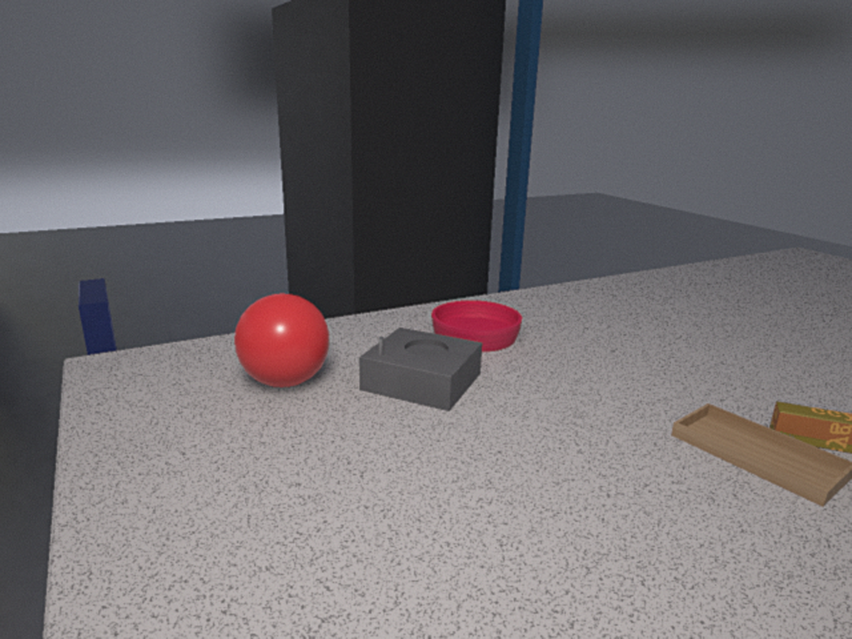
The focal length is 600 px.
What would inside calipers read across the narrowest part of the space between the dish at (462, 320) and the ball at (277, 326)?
Approximately 4.3 inches.
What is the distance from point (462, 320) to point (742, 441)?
Approximately 10.6 inches.
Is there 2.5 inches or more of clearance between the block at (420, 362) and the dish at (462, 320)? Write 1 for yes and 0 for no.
0
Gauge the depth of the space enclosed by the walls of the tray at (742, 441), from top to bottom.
Approximately 0.3 inches.
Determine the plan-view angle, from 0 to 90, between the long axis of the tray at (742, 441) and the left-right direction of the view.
Approximately 52 deg.
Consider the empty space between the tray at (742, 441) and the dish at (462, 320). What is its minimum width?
Approximately 6.5 inches.
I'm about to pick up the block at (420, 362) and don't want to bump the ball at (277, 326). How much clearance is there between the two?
Approximately 1.0 inches.
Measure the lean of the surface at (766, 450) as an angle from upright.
Approximately 90 deg.
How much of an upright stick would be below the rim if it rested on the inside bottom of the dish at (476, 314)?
Approximately 0.6 inches.
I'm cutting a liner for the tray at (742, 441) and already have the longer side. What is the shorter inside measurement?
Approximately 1.6 inches.
